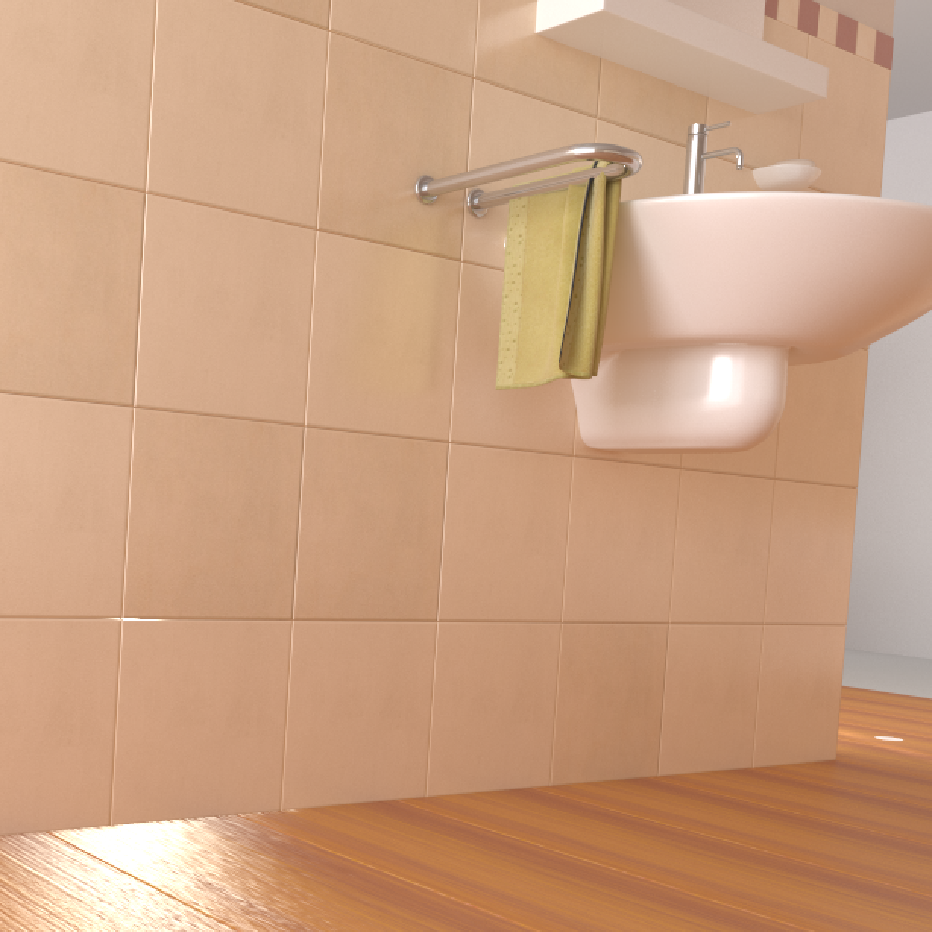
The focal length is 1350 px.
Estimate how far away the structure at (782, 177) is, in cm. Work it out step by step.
Endpoints: (751, 173), (821, 173)
Real size ~ 12.1 cm
Size in pixels = 821 - 751 = 70 px
Depth = focal length * real size / size in pixels = 1350 * 12.1 / 70 = 233.4 cm
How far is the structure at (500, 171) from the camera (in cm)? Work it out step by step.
Endpoints: (421, 201), (640, 158)
Real size ~ 30.4 cm
Size in pixels = sqrt((640 - 421)**2 + (201 - 158)**2) = 223 px
Depth = focal length * real size / size in pixels = 1350 * 30.4 / 223 = 184.0 cm
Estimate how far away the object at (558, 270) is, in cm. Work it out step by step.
Endpoints: (565, 189), (552, 381)
Real size ~ 26.7 cm
Size in pixels = sqrt((565 - 552)**2 + (381 - 189)**2) = 192 px
Depth = focal length * real size / size in pixels = 1350 * 26.7 / 192 = 187.7 cm
